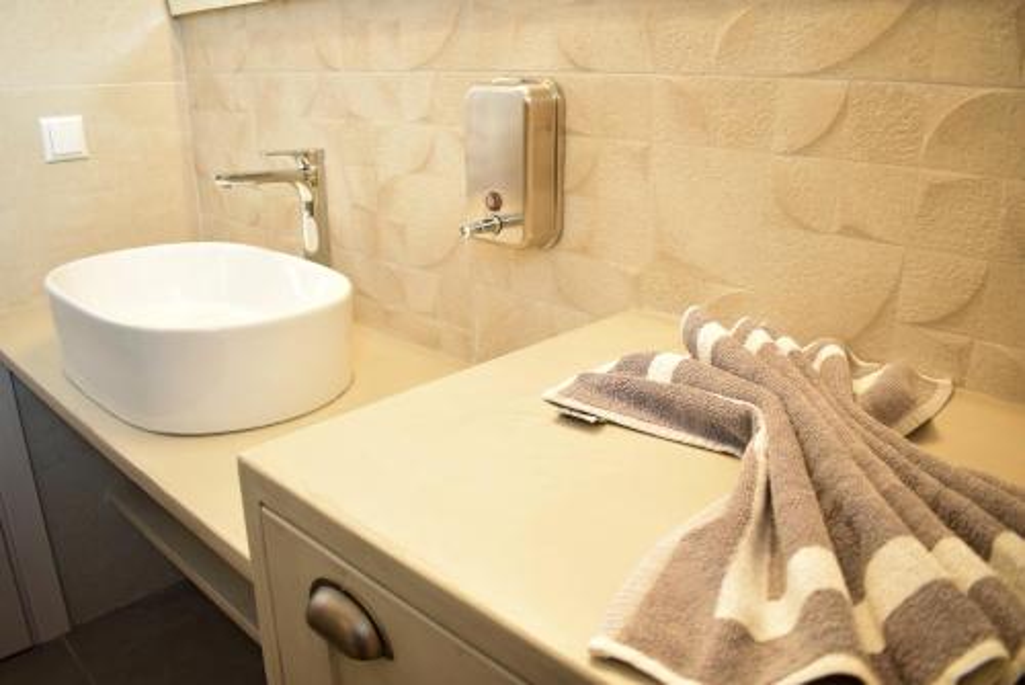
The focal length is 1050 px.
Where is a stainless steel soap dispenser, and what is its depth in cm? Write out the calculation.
Position in the image: (513, 163)
Edge pixels: (513, 247), (515, 78)
Size in pixels = √((515 − 513)² + (247 − 78)²) = 169 px
Actual size ≈ 19.3 cm
Depth = focal length × actual size / size in pixels = 1050 × 19.3 / 169 = 119.9 cm
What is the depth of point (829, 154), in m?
0.996
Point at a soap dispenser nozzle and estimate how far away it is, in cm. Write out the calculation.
Position in the image: (490, 224)
Edge pixels: (460, 232), (521, 218)
Size in pixels = √((521 − 460)² + (232 − 218)²) = 63 px
Actual size ≈ 7.4 cm
Depth = focal length × actual size / size in pixels = 1050 × 7.4 / 63 = 123.3 cm
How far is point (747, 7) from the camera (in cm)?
101.5
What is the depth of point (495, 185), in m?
1.226
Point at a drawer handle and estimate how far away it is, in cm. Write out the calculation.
Position in the image: (345, 624)
Edge pixels: (310, 593), (390, 657)
Size in pixels = √((390 − 310)² + (657 − 593)²) = 102 px
Actual size ≈ 7.9 cm
Depth = focal length × actual size / size in pixels = 1050 × 7.9 / 102 = 81.3 cm
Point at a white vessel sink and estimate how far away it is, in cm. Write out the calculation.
Position in the image: (203, 335)
Edge pixels: (56, 323), (349, 343)
Size in pixels = √((349 − 56)² + (343 − 323)²) = 294 px
Actual size ≈ 35.4 cm
Depth = focal length × actual size / size in pixels = 1050 × 35.4 / 294 = 126.4 cm
